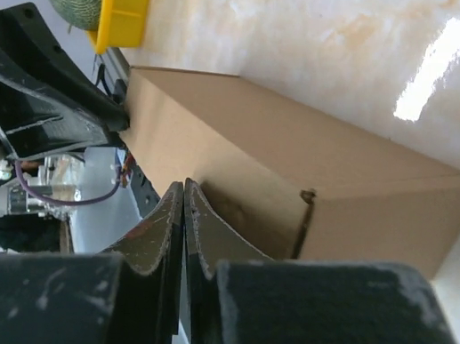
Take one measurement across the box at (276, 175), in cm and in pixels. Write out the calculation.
Real span ≈ 18.3 cm
Edges: (130, 114), (449, 248)
Apparent span = sqrt((449 - 130)^2 + (248 - 114)^2) = 346 px
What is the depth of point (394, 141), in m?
0.166
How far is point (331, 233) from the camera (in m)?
0.101
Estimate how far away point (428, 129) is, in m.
0.153
